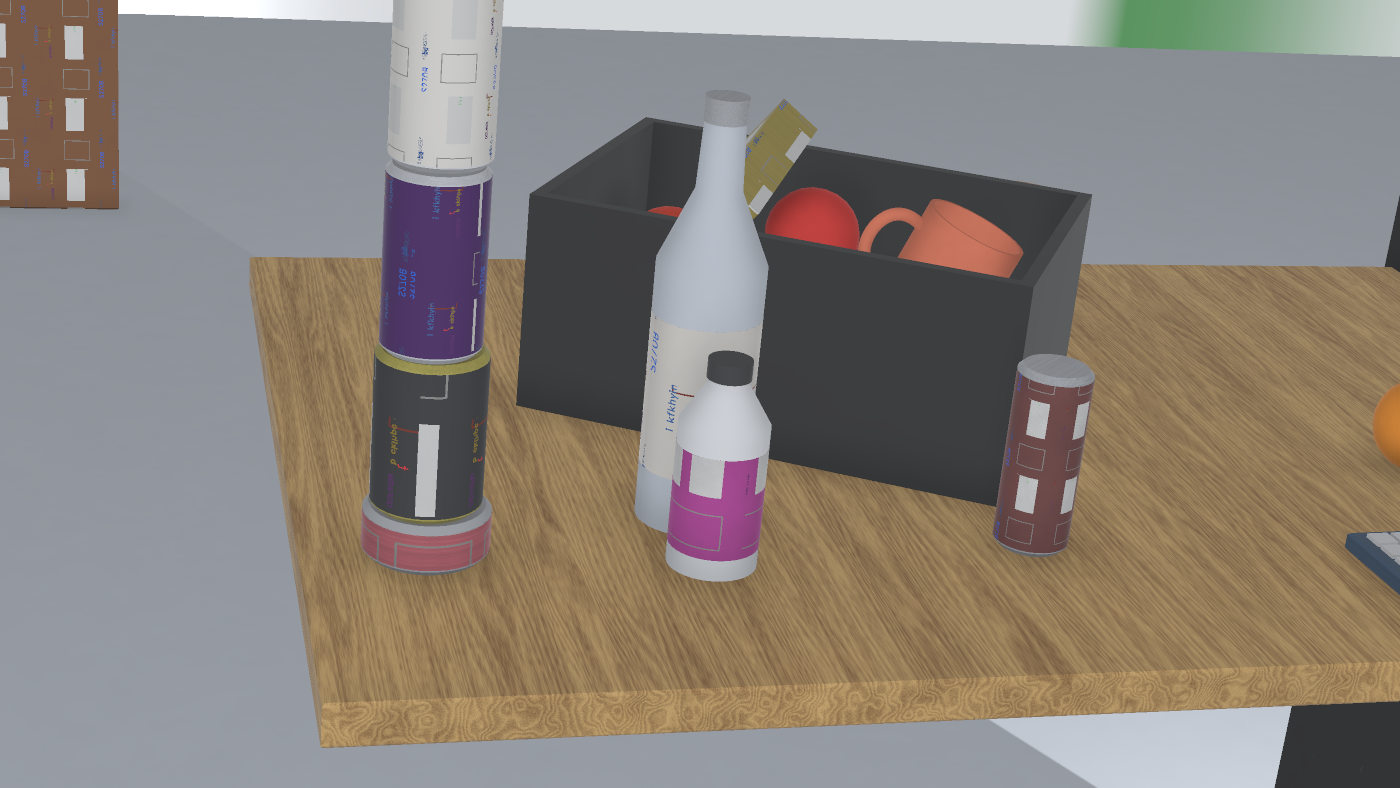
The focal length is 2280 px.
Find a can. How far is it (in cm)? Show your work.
Pixel: (428, 437)
Edges: (371, 431), (485, 435)
Apparent span = sqrt((485 - 371)^2 + (435 - 431)^2) = 114 px
Physical span: about 7.2 cm
Distance from the camera = focal length * physical span / apparent span = 2280 * 7.2 / 114 = 144.0 cm
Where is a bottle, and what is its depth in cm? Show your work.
Pixel: (700, 296)
Edges: (652, 306), (762, 317)
Apparent span = sqrt((762 - 652)^2 + (317 - 306)^2) = 111 px
Physical span: about 7.4 cm
Distance from the camera = focal length * physical span / apparent span = 2280 * 7.4 / 111 = 152.0 cm
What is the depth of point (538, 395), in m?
1.75
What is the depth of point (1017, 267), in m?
1.85
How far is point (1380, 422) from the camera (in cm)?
177.6
